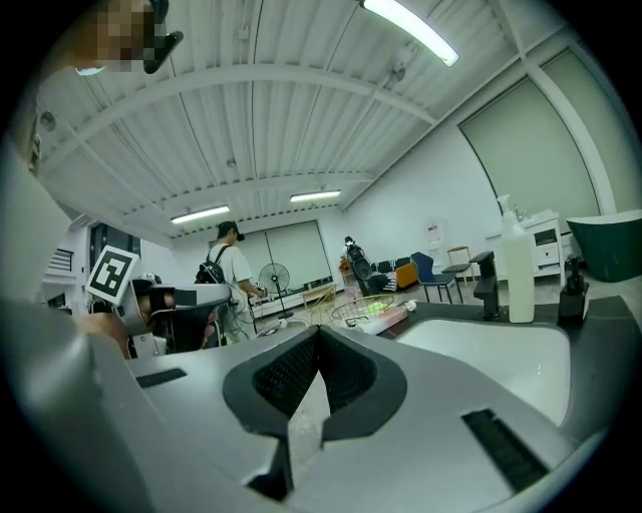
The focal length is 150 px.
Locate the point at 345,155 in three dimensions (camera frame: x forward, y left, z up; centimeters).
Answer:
(267.1, -50.2, 193.3)

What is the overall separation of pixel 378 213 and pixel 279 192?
2601 millimetres

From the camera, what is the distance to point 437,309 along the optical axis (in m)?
0.492

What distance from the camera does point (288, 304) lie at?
428.0cm

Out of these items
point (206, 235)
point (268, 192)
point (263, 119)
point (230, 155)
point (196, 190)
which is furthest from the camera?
point (206, 235)

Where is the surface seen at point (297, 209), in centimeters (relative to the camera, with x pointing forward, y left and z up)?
(469.1, 72.0, 139.3)

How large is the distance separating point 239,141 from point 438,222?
11.660 feet

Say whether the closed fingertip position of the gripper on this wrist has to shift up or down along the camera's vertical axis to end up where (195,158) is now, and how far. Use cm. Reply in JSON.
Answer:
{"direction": "up", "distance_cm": 142.0}

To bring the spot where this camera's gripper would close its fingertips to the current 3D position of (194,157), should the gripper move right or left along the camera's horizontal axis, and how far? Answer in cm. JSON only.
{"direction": "left", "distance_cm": 178.6}

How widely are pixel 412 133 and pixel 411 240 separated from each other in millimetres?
2227

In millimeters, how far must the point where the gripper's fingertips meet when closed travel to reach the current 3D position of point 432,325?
527

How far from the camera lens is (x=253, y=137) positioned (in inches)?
66.43

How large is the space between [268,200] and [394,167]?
10.302 feet

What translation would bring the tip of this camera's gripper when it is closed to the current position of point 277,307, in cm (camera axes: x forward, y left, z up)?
(407.3, 123.1, -150.0)

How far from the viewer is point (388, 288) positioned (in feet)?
10.212

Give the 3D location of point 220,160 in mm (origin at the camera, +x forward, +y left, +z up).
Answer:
(1852, 1519, 1416)

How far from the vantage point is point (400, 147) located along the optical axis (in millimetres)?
2522

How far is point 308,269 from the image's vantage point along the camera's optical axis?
188.69 inches

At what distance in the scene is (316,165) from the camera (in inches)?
108.75

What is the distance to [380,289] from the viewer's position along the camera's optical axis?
3.393 m

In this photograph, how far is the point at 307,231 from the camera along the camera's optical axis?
4.906 m

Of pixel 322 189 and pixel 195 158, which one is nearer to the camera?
pixel 195 158

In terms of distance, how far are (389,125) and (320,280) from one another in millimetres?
4355

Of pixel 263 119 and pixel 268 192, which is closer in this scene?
pixel 263 119

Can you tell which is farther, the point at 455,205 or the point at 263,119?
the point at 455,205

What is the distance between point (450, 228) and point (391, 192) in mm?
1606

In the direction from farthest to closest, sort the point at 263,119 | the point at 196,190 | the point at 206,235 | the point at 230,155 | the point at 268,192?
the point at 206,235 > the point at 268,192 > the point at 196,190 > the point at 230,155 > the point at 263,119
